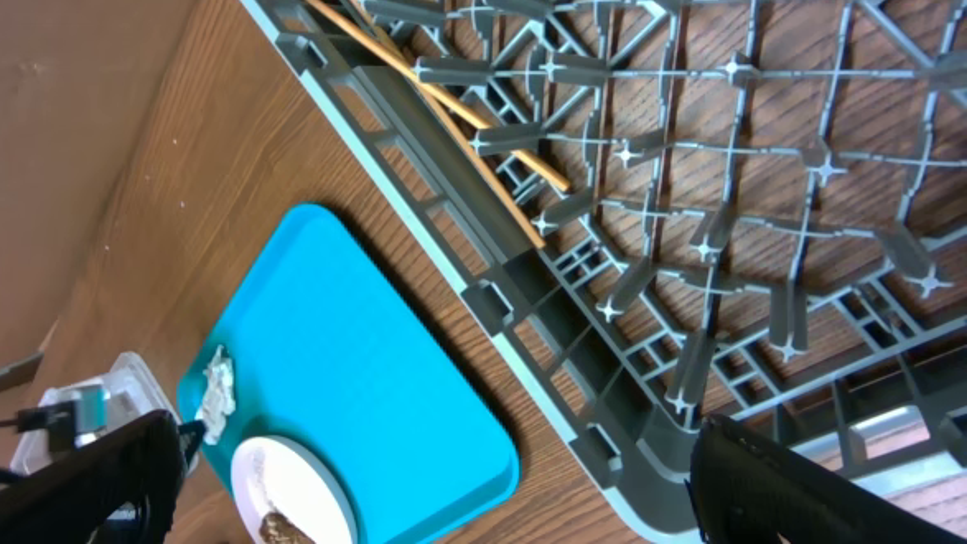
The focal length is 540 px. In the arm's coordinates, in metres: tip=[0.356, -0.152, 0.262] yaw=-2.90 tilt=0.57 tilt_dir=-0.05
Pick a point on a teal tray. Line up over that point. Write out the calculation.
Teal tray: pixel (350, 381)
Going straight down, the gripper lands at: (675, 199)
Gap right in the picture ≈ -0.265 m
Gap up in the picture ≈ -0.205 m
Picture right, in the arm's axes = (cos(yaw), sin(yaw)) = (cos(-2.90), sin(-2.90)) = (-0.971, -0.239)
Picture up, in the arm's axes = (-sin(yaw), cos(yaw)) = (0.239, -0.971)
Move = gap right * picture right + gap up * picture up = -0.265 * (-0.971, -0.239) + (-0.205) * (0.239, -0.971) = (0.208, 0.262) m
New position = tip + move = (0.356, -0.152) + (0.208, 0.262) = (0.564, 0.110) m
Distance to move = sqrt(0.208^2 + 0.262^2) = 0.335 m
Lined up to begin with (within 0.02 m)? 0.335 >= 0.02, so no
